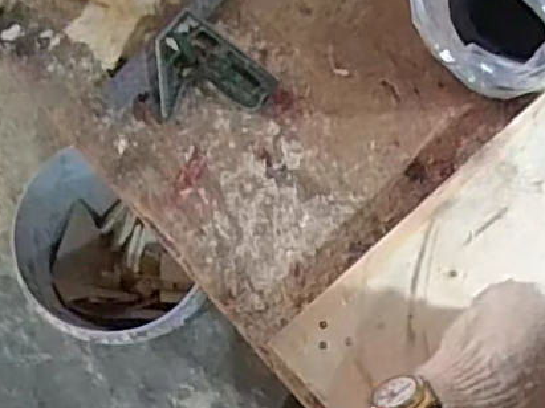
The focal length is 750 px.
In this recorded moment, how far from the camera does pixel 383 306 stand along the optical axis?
1.838 feet

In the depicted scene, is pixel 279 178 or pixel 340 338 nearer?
pixel 340 338

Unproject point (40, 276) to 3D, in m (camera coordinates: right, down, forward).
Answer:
(-0.345, 0.108, 1.116)

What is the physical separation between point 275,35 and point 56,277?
2.227ft

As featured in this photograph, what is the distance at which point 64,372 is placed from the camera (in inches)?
51.68

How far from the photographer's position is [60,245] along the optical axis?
3.889 ft

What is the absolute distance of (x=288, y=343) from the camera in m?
0.560

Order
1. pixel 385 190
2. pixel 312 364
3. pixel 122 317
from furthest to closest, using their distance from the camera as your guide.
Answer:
pixel 122 317 > pixel 385 190 > pixel 312 364

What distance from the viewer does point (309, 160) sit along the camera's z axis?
2.031 ft

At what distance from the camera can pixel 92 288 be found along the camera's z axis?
122.6 centimetres

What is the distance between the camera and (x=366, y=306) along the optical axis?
561mm

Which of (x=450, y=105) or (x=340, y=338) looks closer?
(x=340, y=338)

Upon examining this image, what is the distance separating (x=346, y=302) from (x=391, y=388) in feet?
0.408

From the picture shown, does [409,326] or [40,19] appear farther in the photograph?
[40,19]

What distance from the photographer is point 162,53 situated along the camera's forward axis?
2.053ft

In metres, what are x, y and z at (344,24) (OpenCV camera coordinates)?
(0.060, -0.150, 0.643)

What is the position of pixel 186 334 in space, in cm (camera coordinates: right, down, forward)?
(-15.2, 23.1, 131.2)

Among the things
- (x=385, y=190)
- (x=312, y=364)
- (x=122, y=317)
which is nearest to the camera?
(x=312, y=364)

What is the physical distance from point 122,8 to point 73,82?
0.075 meters

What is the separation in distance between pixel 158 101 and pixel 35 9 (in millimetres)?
137

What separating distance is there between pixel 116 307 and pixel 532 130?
0.757 meters

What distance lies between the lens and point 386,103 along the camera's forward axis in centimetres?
62.5

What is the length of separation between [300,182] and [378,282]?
10.9 cm
